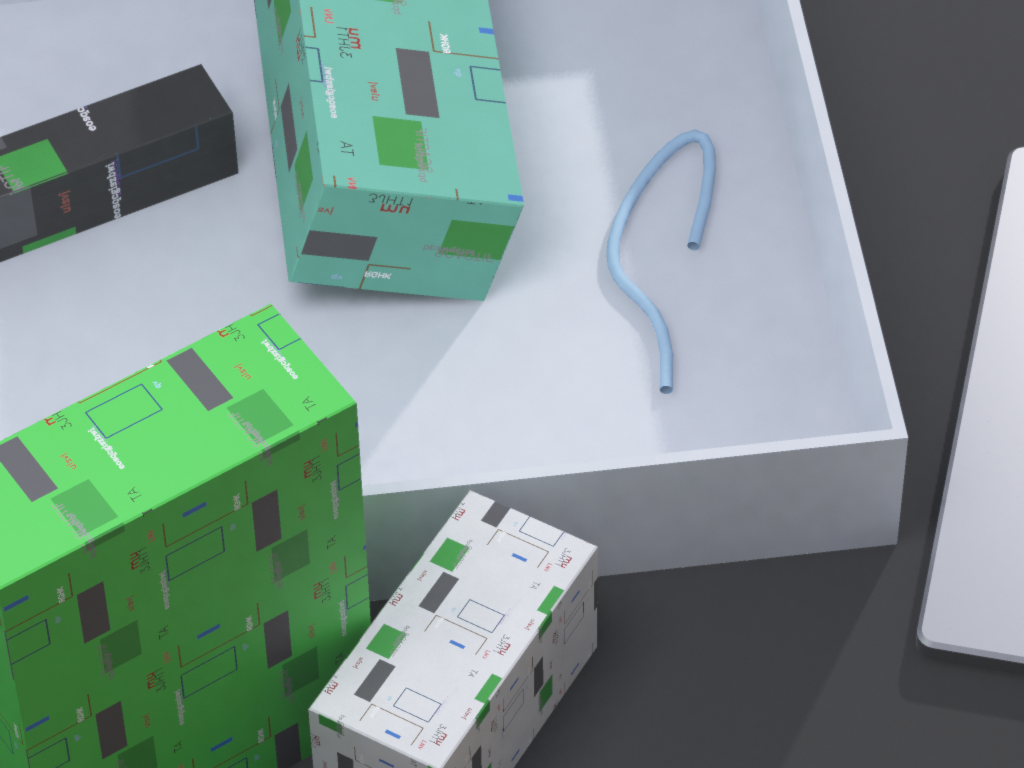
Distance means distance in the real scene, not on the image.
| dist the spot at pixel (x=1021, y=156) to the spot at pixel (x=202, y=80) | 0.4 m |
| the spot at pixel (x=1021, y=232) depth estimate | 1.9 m |
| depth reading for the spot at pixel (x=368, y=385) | 1.8 m |
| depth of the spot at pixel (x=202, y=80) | 1.9 m |
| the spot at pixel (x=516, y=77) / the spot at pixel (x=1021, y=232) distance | 0.3 m |
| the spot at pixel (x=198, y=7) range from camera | 2.0 m |
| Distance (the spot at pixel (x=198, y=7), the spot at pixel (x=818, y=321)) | 0.4 m |
